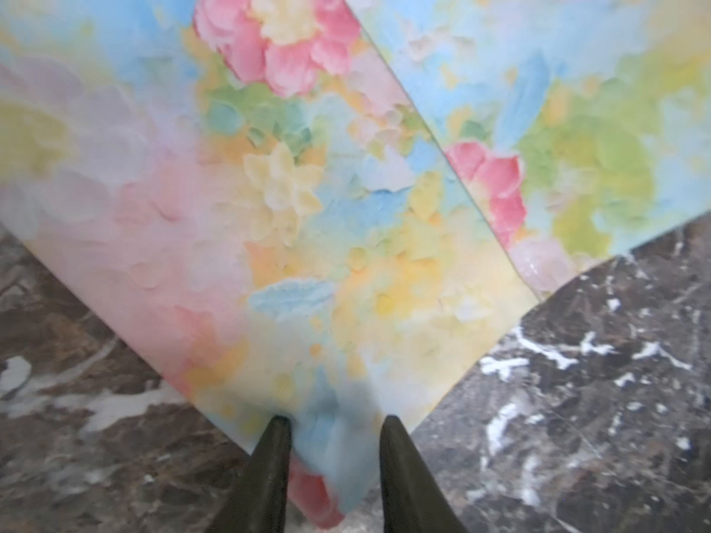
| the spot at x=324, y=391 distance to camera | 9.9 cm |
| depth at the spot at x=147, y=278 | 8.5 cm |
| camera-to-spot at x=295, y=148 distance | 9.2 cm |
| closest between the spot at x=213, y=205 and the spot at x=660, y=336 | the spot at x=213, y=205 |
